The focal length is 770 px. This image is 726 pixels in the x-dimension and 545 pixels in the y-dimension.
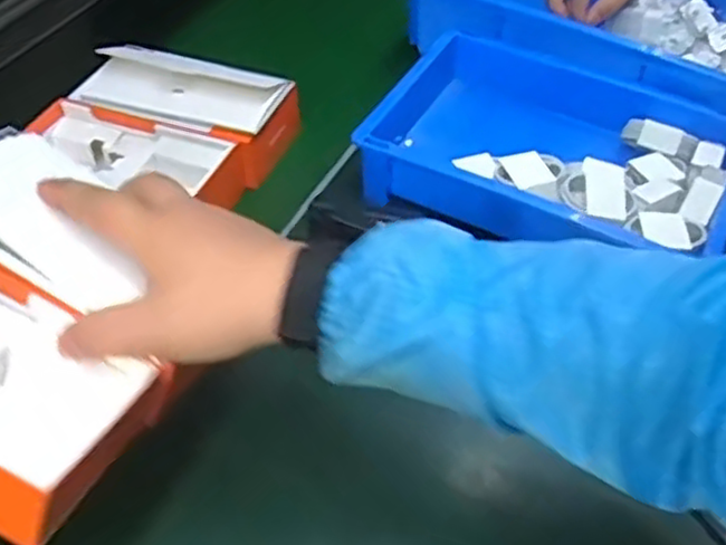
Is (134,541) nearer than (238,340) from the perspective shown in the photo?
No

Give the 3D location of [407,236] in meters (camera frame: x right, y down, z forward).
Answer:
(0.023, -0.019, 0.399)

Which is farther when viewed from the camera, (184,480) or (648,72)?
(648,72)

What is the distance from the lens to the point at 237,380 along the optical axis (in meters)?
0.506

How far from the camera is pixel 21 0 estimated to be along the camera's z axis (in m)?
0.939

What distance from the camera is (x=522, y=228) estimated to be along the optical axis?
63.1cm

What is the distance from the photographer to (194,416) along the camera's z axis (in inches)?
19.25

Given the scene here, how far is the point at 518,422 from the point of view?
38.8 cm

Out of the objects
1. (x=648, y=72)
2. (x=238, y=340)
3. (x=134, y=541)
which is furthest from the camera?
(x=648, y=72)

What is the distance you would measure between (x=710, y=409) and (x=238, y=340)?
22.9 cm

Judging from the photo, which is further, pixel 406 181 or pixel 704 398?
pixel 406 181

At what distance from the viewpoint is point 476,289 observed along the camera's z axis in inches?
14.91

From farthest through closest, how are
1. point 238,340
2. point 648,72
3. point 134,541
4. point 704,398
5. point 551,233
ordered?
1. point 648,72
2. point 551,233
3. point 134,541
4. point 238,340
5. point 704,398

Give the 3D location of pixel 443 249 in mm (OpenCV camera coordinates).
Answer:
(41, -12, 392)

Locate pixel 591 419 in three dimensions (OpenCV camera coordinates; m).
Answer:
(0.111, 0.071, 0.371)

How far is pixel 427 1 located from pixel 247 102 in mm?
232

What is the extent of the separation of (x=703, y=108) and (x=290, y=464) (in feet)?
1.642

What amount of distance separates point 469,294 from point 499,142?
17.91 inches

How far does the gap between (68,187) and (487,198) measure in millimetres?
321

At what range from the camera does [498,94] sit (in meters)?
0.786

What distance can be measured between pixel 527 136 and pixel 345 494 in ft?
1.457

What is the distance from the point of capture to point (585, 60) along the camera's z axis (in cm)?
74.1

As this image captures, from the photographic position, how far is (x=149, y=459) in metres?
0.480
